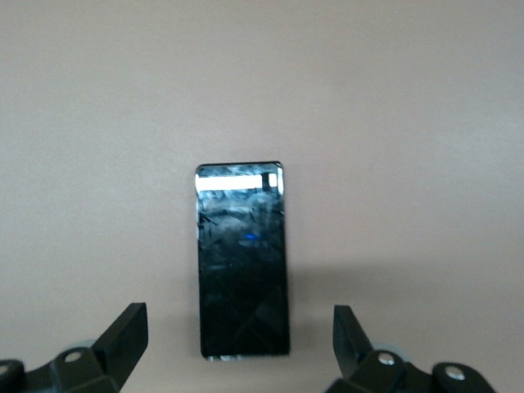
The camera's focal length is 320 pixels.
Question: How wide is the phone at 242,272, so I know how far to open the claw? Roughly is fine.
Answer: Roughly 0.07 metres.

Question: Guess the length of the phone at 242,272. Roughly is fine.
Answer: I make the phone at 242,272 about 0.15 metres.

